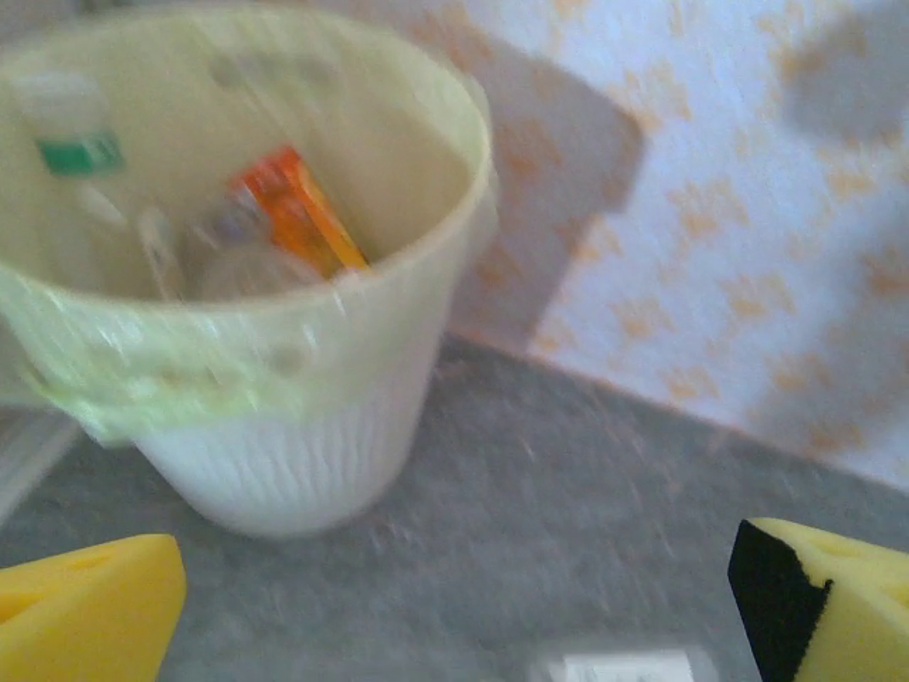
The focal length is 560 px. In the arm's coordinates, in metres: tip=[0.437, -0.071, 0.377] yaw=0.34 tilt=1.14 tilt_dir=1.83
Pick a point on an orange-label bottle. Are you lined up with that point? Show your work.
Orange-label bottle: at (298, 213)
Spot straight below the gripper: below the picture
Gap right in the picture ~ -0.081 m
Gap up in the picture ~ 0.286 m
Picture right, in the arm's axes = (cos(yaw), sin(yaw)) = (cos(0.34), sin(0.34)) = (0.943, 0.333)
Picture up, in the arm's axes = (-sin(yaw), cos(yaw)) = (-0.333, 0.943)
Move = gap right * picture right + gap up * picture up = -0.081 * (0.943, 0.333) + 0.286 * (-0.333, 0.943) = (-0.172, 0.243) m
Goal = tip + move = (0.437, -0.071) + (-0.172, 0.243) = (0.265, 0.172) m
Length of the move = sqrt((-0.172)**2 + 0.243**2) = 0.298 m
Lined up (within 0.02 m)? 0.298 >= 0.02, so no
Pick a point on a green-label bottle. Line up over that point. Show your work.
Green-label bottle: at (77, 149)
Spot straight below the gripper: below the picture
Gap right in the picture ~ -0.192 m
Gap up in the picture ~ 0.243 m
Picture right, in the arm's axes = (cos(yaw), sin(yaw)) = (cos(0.34), sin(0.34)) = (0.943, 0.333)
Picture up, in the arm's axes = (-sin(yaw), cos(yaw)) = (-0.333, 0.943)
Move = gap right * picture right + gap up * picture up = -0.192 * (0.943, 0.333) + 0.243 * (-0.333, 0.943) = (-0.262, 0.165) m
Goal = tip + move = (0.437, -0.071) + (-0.262, 0.165) = (0.175, 0.094) m
Length of the move = sqrt((-0.262)**2 + 0.165**2) = 0.310 m
Already lined up (within 0.02 m)? 0.310 >= 0.02, so no
